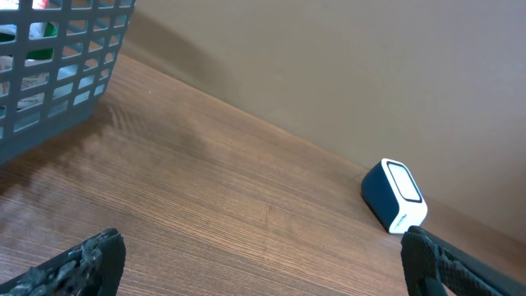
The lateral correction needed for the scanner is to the right.
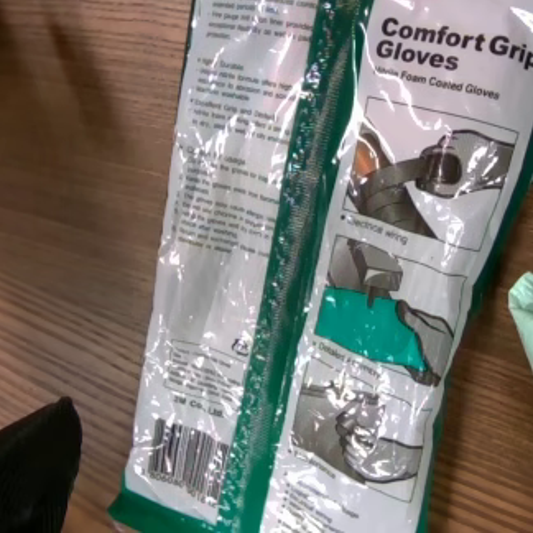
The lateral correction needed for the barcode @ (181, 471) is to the left.
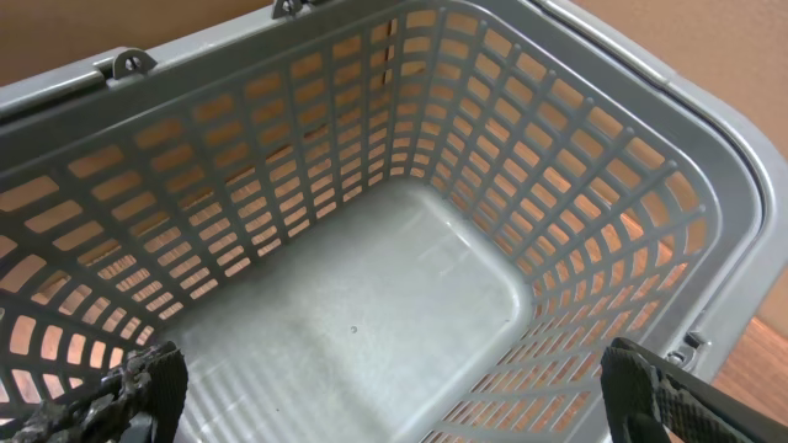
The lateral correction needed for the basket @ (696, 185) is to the right.
